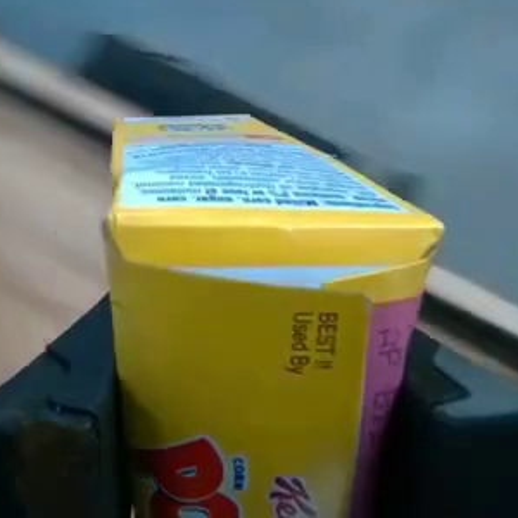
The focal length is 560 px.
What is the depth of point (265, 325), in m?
0.065
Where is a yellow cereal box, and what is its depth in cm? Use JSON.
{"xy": [258, 320], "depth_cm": 6.5}
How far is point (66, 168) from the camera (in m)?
0.488
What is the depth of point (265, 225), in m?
0.066
